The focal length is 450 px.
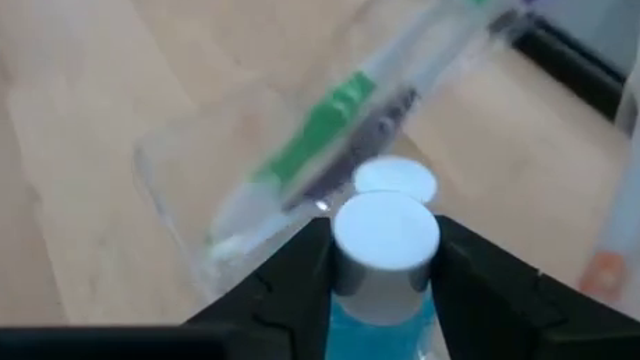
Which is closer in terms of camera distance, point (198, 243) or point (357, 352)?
point (357, 352)

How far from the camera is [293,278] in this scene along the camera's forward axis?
73mm

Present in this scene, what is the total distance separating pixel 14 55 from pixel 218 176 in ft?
0.58

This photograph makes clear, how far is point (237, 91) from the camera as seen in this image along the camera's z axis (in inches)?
10.78

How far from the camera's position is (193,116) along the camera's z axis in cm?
26.2

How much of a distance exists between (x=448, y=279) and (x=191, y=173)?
177 millimetres

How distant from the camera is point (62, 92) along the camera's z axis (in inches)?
10.78

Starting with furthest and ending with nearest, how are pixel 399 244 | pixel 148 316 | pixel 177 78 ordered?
pixel 177 78
pixel 148 316
pixel 399 244

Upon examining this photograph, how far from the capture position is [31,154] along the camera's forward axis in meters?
0.25

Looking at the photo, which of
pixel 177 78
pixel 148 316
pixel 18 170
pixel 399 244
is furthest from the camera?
pixel 177 78

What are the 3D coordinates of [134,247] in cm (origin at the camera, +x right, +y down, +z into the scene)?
(-8.7, 3.1, 21.4)

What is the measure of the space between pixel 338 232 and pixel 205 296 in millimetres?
128

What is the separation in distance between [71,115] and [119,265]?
0.354ft

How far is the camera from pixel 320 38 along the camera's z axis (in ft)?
1.00

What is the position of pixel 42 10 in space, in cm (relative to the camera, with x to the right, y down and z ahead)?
(-20.0, -12.2, 32.2)

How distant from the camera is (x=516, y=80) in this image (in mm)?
279

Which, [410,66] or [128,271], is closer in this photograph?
[410,66]

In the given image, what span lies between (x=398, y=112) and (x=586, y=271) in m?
0.14

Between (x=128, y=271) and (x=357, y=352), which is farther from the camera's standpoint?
(x=128, y=271)

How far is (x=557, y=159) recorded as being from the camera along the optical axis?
242 millimetres

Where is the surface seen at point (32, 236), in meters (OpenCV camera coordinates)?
(-0.136, 0.027, 0.218)

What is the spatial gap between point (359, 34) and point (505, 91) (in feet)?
0.34

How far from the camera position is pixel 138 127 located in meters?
0.26
